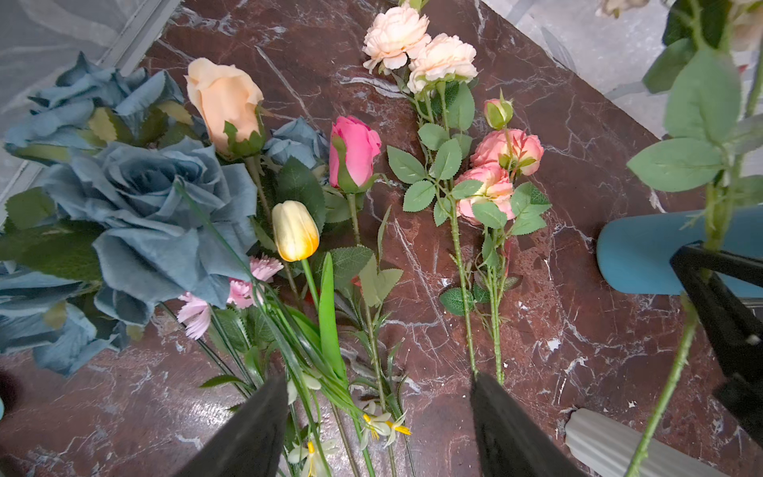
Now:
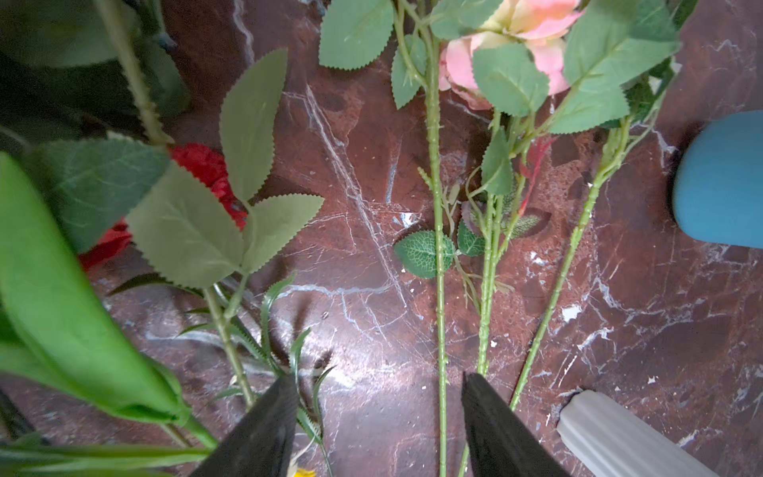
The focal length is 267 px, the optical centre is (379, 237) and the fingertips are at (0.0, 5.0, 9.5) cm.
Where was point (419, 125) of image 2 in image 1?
[447, 233]
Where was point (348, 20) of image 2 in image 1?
[416, 192]
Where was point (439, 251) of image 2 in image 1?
[465, 299]
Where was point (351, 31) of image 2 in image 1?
[417, 197]
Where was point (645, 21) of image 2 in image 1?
[535, 198]
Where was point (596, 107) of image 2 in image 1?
[531, 223]
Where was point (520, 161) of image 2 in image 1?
[501, 248]
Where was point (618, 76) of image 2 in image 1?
[535, 212]
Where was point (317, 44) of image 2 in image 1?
[401, 202]
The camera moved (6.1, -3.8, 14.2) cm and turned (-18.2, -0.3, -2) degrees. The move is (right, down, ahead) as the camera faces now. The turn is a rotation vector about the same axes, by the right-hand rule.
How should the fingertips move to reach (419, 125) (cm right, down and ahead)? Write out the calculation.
Same point in image 1: (447, 233)
Lens distortion: small
Corrected for the turn = (447, 233) rotated by (18.2, 0.3, 2) degrees = (454, 147)
Parallax in x = 454 − 419 = 35 px
Pixels from centre = 454 − 379 = 75 px
Depth = (focal length × move right − pixels from centre × move ahead) ÷ parallax = (267 × 6.1 − 75 × 14.2) ÷ 35 = (1628.7 − 1065) ÷ 35 = 563.7 ÷ 35 = 16.1 cm
Right of the camera ≈ 2.4 cm
Down from the camera ≈ -6.3 cm
From the fingertips = (right, down, depth) − fingertips = (2.4, -6.3, 16.1) − (0.0, 5.0, 9.5) = (2.4, -11.3, 6.6) cm
Is that point where the fingertips would close? no
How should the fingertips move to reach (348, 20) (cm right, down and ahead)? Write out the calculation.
Same point in image 1: (416, 192)
Lens distortion: small
Corrected for the turn = (416, 192) rotated by (18.2, 0.3, 2) degrees = (425, 98)
Parallax in y = 98 − 20 = 78 px
Pixels from centre = 98 − 237 = -139 px
Depth = (focal length × move down − pixels from centre × move ahead) ÷ parallax = (267 × (-3.8) − (-139) × 14.2) ÷ 78 = (-1014.6 − (-1973.8)) ÷ 78 = 959.2 ÷ 78 = 12.3 cm
Right of the camera ≈ -1.4 cm
Down from the camera ≈ -9.4 cm
From the fingertips = (right, down, depth) − fingertips = (-1.4, -9.4, 12.3) − (0.0, 5.0, 9.5) = (-1.4, -14.4, 2.8) cm
Is that point where the fingertips would close? no
